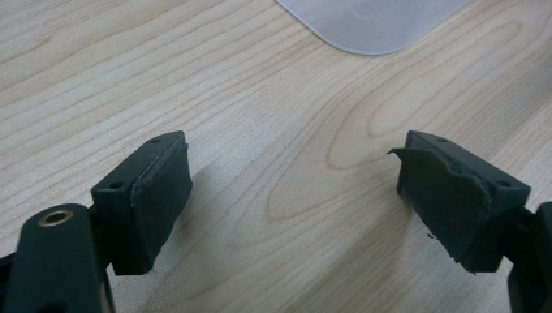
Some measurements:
- From the camera, how far is the surface at 531,256, in cm?
- It's about 5.9 cm away.
- How far into the scene is the surface at 453,157, counting from the camera, in cm?
- 7.4 cm from the camera.
- What's nearer the camera in this picture, the surface at 289,16 or the surface at 17,144?
- Going with the surface at 17,144.
- Give me the depth of the surface at 315,181. I need it in cm.
- It's about 10.5 cm away.
- How far away from the viewer does the surface at 393,191 sit, in cm?
- Looks like 10.4 cm.
- I need to know if the surface at 77,200 is closer than 8 cm to the camera.
- no
